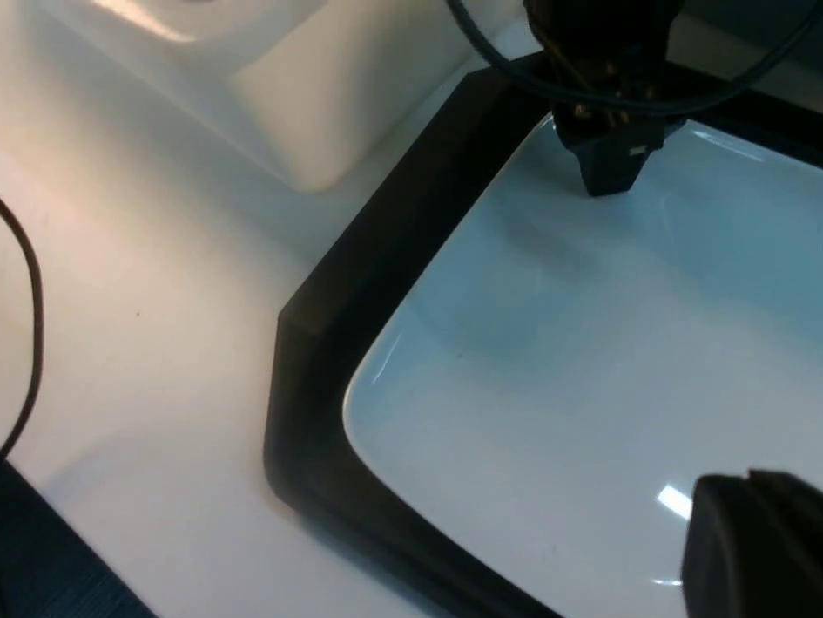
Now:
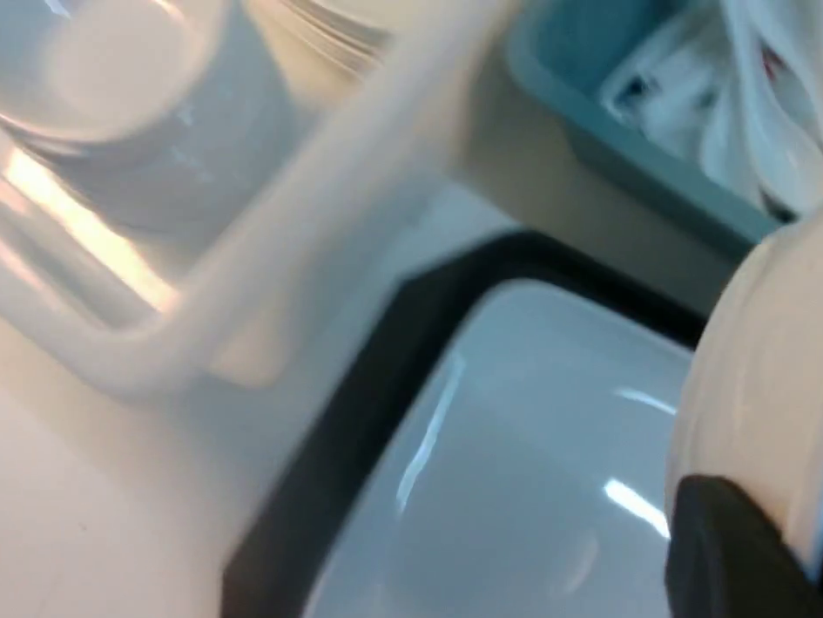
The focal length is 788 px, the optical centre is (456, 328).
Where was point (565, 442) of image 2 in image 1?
[637, 224]
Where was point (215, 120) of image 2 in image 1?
out of view
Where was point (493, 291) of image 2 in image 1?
hidden
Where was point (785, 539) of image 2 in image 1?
on the gripper
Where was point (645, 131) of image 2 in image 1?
out of view
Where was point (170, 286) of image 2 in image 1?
hidden
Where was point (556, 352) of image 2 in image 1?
hidden
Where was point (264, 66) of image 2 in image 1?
out of view
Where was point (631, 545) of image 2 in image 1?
[711, 312]
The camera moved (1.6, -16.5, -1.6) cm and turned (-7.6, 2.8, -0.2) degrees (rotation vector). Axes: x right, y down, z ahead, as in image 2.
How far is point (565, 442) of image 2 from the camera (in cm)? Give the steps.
Match in image 1: (637, 224)
Lens distortion: small
Without the rotation = (637, 224) rotated by (7.6, -2.8, 0.2) degrees = (602, 117)
Shift in y = 117 - 442 = -325 px
Pixels from centre = 117 - 328 = -211 px
Depth = (focal length * move down - pixels from centre * move ahead) / shift = (788 * (-16.5) - (-211) * (-1.6)) / (-325) = (-13002 - 337.6) / (-325) = -13339.6 / (-325) = 41.0 cm
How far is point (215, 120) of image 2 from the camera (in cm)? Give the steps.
Match in image 1: out of view, so can't triangulate
Depth ≈ 37.5 cm
